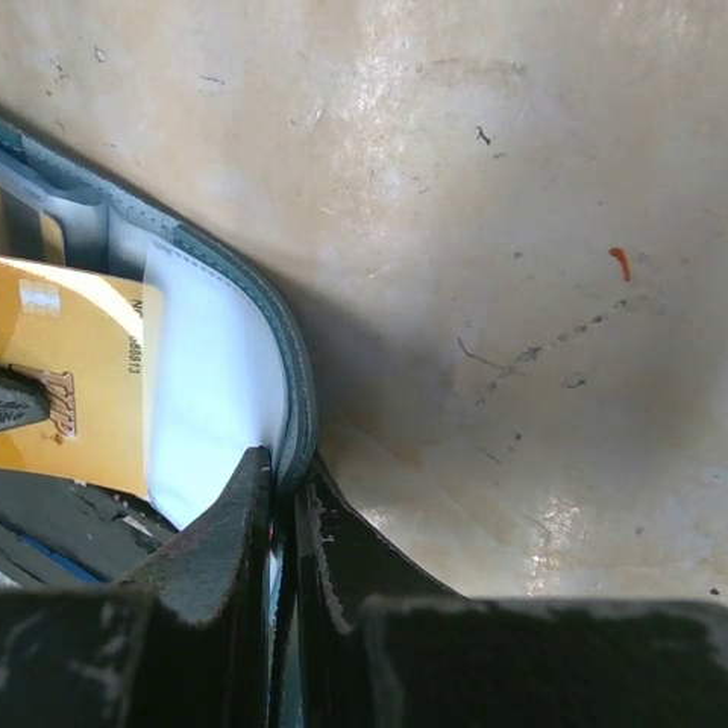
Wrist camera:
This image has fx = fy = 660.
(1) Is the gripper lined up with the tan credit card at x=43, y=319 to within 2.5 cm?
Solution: Nope.
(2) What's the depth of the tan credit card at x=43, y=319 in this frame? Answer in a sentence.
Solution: The tan credit card at x=43, y=319 is at a depth of 15.1 cm.
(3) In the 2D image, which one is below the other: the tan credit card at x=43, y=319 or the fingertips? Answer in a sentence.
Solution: The fingertips appear below the tan credit card at x=43, y=319 in the 2D image.
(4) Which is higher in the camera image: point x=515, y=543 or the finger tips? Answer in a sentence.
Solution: In the camera image, the finger tips appear higher than point x=515, y=543.
